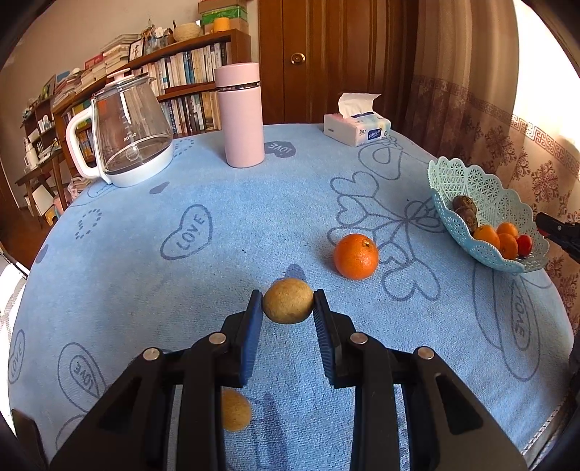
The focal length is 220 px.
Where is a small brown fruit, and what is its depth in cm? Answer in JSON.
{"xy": [289, 301], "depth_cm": 11.0}
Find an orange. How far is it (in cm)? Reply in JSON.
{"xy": [355, 252], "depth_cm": 17.2}
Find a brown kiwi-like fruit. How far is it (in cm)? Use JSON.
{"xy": [460, 200], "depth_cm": 24.1}
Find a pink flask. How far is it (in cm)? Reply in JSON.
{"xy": [236, 80], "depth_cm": 23.7}
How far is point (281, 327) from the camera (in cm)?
15.7
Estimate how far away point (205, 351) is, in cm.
6.9
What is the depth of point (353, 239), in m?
0.179
